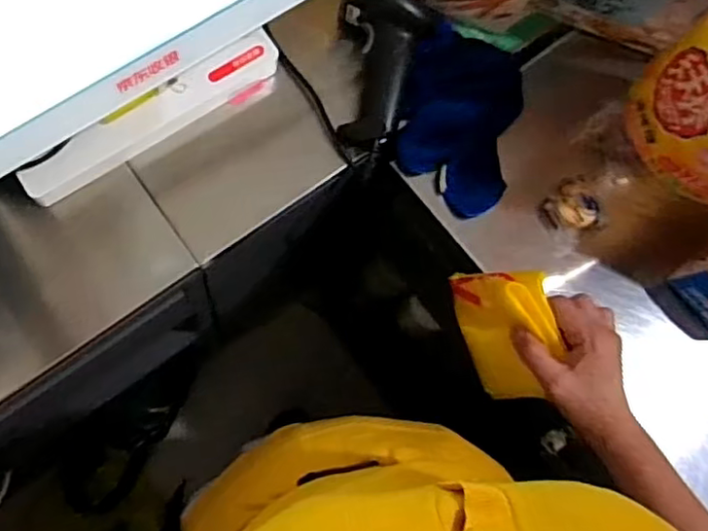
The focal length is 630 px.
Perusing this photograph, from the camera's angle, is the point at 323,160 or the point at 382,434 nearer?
the point at 382,434

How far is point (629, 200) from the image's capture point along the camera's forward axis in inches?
24.80

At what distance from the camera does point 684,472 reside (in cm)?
59.3

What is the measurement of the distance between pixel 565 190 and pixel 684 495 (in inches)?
10.06

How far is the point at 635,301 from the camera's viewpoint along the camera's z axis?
61.1 centimetres

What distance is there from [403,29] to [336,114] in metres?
0.10

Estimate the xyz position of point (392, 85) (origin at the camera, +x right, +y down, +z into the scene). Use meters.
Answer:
(0.031, -0.164, 0.576)

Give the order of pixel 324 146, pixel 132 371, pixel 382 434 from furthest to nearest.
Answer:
pixel 132 371, pixel 324 146, pixel 382 434

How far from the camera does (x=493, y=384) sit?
57.3cm

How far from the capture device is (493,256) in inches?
23.65

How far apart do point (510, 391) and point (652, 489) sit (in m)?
0.12

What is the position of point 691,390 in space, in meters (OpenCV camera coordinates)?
(0.282, 0.105, 0.597)

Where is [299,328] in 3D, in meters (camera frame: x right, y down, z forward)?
(-0.115, 0.122, 1.247)

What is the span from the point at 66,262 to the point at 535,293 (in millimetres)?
527

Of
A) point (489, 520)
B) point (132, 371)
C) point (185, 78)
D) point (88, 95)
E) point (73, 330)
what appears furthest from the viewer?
point (132, 371)

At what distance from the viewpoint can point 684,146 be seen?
1.693ft

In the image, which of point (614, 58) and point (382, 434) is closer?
point (382, 434)

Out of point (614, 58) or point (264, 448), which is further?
point (614, 58)

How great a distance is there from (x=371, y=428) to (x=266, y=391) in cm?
83.5

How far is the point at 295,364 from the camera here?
4.152 feet

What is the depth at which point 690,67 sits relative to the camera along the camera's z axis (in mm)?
485

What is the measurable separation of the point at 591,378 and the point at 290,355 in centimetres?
81.0

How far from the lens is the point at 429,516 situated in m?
0.27
